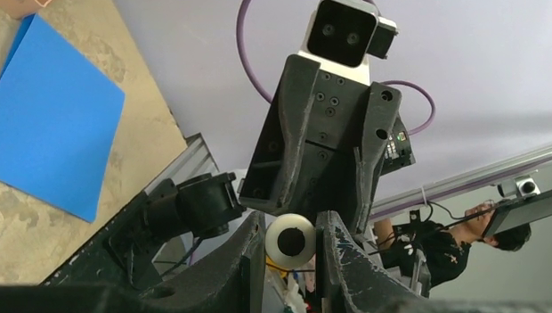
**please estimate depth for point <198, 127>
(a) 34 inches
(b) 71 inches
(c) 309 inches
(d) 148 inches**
a

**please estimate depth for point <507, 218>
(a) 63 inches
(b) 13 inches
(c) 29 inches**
c

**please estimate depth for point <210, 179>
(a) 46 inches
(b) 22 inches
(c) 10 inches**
b

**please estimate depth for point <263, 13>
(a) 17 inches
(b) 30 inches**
b

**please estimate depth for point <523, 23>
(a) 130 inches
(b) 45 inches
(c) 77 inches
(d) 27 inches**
d

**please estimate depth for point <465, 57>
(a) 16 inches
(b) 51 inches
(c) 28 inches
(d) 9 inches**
c

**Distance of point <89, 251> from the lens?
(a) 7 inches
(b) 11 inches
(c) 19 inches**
c

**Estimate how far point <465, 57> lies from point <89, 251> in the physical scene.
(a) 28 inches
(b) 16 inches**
a

